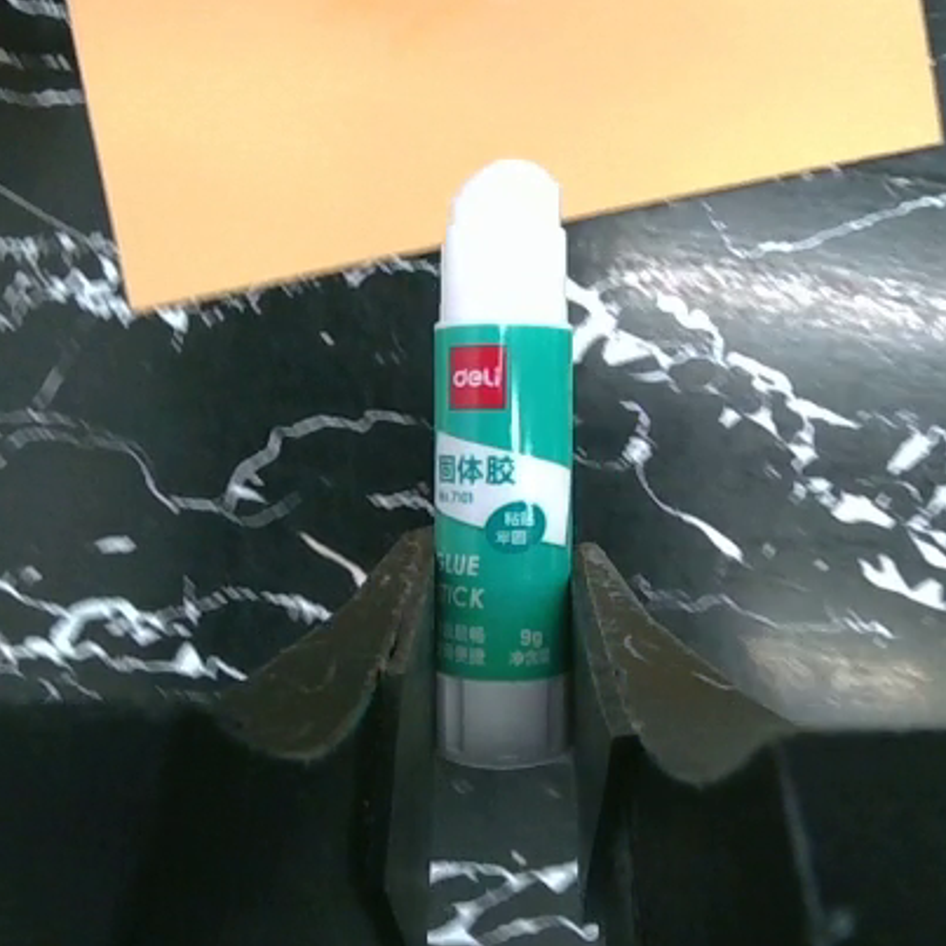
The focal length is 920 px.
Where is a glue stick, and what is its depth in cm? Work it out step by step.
Pixel: (503, 369)
Opposite edges: (503, 160), (503, 766)
Size in the image = 766 − 160 = 606 px
True size ≈ 8.1 cm
Depth = focal length × true size / size in the image = 920 × 8.1 / 606 = 12.3 cm
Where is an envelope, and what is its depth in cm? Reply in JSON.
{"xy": [658, 41], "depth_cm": 23.4}
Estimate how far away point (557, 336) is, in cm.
12.5
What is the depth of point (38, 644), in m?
0.264
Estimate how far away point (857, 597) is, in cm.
24.1
